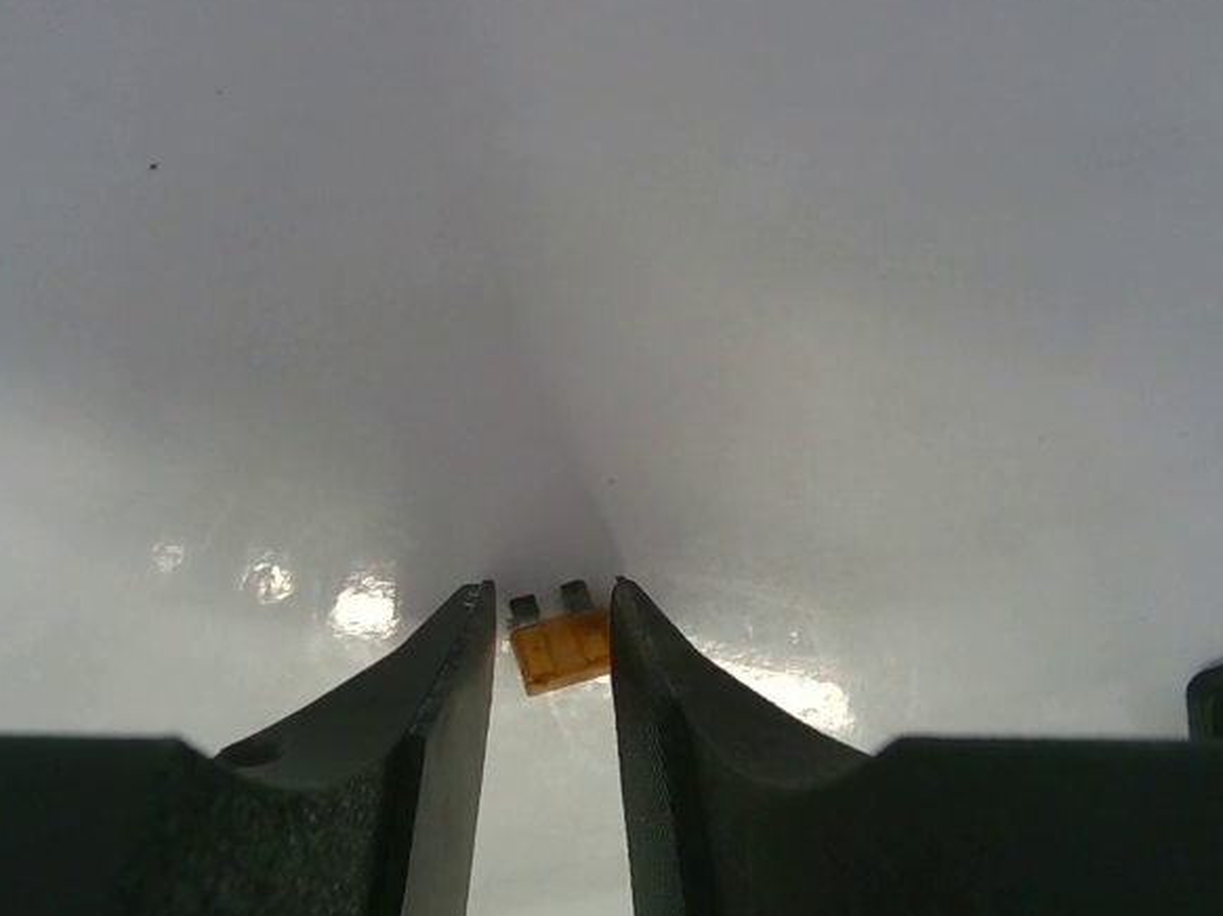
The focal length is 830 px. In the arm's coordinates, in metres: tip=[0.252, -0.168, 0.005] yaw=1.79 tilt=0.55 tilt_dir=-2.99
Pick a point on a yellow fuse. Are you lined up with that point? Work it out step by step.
Yellow fuse: at (562, 648)
Spot straight below the gripper: (516, 591)
Error right in the picture ≈ 0.008 m
Error up in the picture ≈ -0.009 m
Picture right, in the arm's axes = (cos(yaw), sin(yaw)) = (cos(1.79), sin(1.79)) = (-0.217, 0.976)
Picture up, in the arm's axes = (-sin(yaw), cos(yaw)) = (-0.976, -0.217)
Move = error right × picture right + error up × picture up = 0.008 × (-0.217, 0.976) + (-0.009) × (-0.976, -0.217) = (0.007, 0.010) m
Target = tip + move = (0.252, -0.168) + (0.007, 0.010) = (0.259, -0.158) m
Distance to move = √(0.007² + 0.010²) = 0.012 m
Lined up (within 0.02 m)? 0.012 < 0.02, so yes
